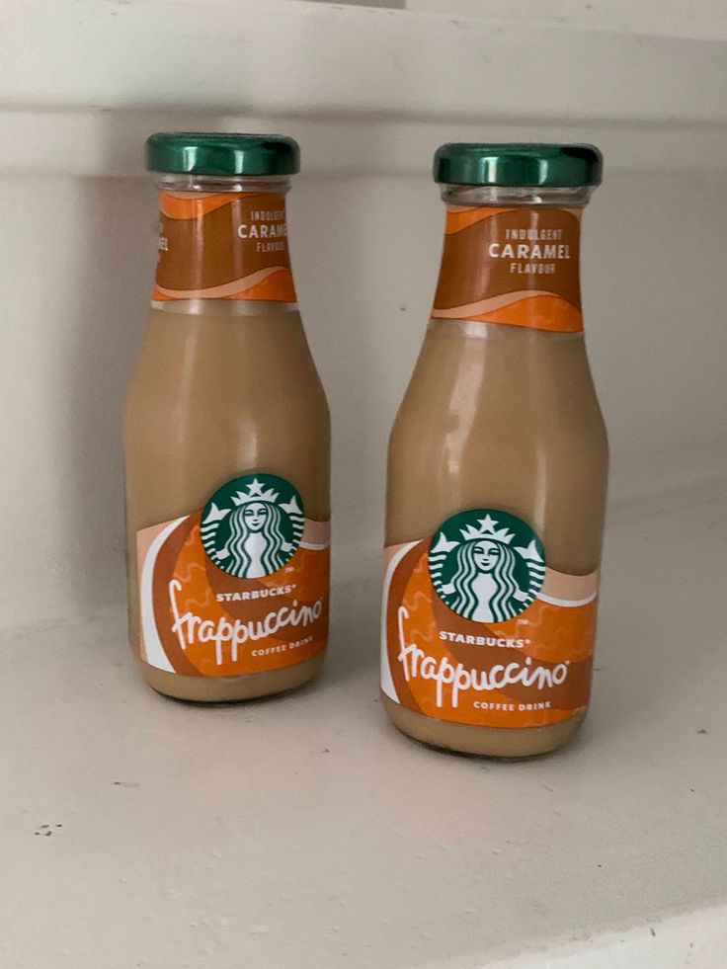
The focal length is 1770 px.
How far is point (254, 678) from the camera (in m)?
0.540
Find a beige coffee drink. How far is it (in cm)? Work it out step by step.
Position in the image: (500, 470)
Edges: (480, 752), (515, 144)
Apparent size = sqrt((515 - 480)^2 + (752 - 144)^2) = 609 px
Real size: about 17.1 cm
Depth = focal length * real size / apparent size = 1770 * 17.1 / 609 = 49.7 cm
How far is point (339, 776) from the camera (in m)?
0.505
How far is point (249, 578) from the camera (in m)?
0.528
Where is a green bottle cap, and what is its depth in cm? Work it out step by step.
Position in the image: (519, 165)
Edges: (436, 163), (602, 165)
Apparent size = sqrt((602 - 436)^2 + (165 - 163)^2) = 166 px
Real size: about 4.4 cm
Depth = focal length * real size / apparent size = 1770 * 4.4 / 166 = 46.9 cm
